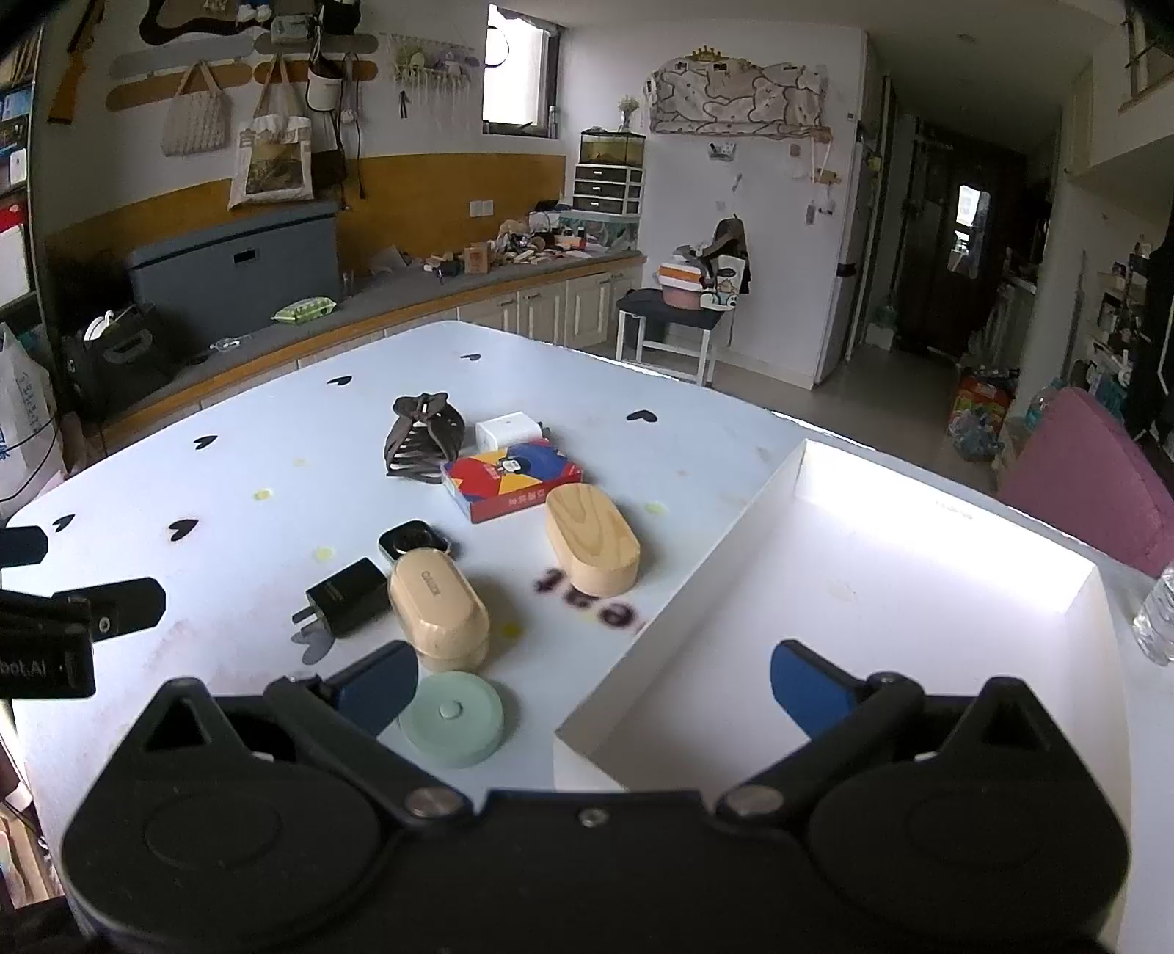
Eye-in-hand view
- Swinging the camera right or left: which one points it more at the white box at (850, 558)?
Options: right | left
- right
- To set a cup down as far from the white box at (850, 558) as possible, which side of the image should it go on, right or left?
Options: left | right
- left
